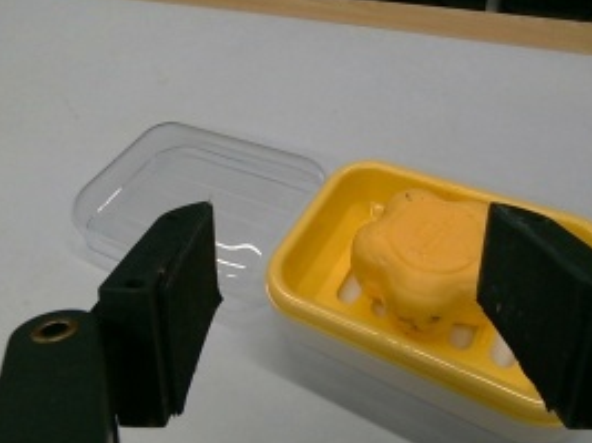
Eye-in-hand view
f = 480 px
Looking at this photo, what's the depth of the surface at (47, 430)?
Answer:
~5.1 centimeters
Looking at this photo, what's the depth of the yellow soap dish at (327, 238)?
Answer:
~23.1 centimeters
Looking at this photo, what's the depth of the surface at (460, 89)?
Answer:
~32.9 centimeters
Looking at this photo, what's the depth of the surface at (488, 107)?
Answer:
~31.3 centimeters
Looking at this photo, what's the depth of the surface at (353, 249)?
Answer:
~20.2 centimeters
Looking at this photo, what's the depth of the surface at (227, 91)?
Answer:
~36.2 centimeters
